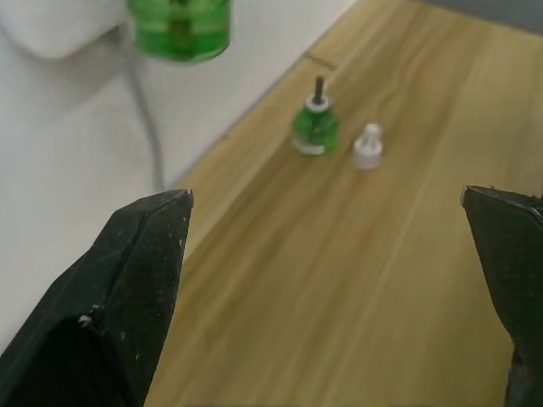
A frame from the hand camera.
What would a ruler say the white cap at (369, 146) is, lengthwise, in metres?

0.041 metres

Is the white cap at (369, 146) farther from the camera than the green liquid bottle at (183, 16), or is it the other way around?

the white cap

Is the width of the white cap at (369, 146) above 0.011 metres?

yes

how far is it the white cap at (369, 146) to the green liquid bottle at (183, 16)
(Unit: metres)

0.233 metres

